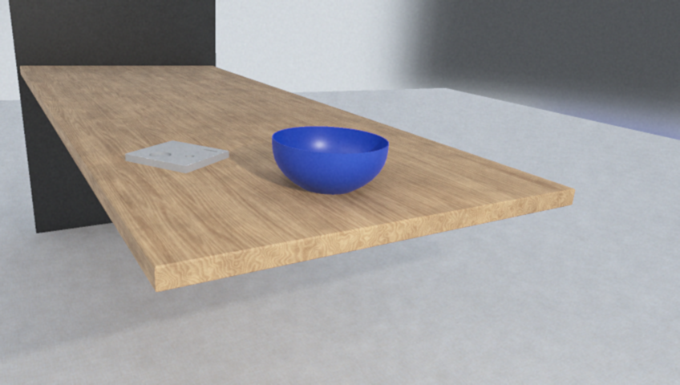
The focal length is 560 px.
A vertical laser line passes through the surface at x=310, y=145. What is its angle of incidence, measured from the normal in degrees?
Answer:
71°.
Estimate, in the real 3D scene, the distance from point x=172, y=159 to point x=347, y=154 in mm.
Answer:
316 mm.
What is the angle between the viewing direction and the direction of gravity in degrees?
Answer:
72°.
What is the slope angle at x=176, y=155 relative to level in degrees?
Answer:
0°.
